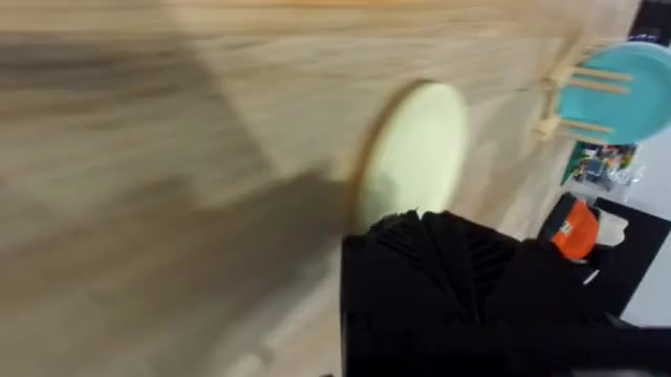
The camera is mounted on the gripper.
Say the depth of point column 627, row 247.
84.3 inches
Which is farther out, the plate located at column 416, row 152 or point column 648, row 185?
point column 648, row 185
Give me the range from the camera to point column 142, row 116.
4.0 inches
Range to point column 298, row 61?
5.4 inches
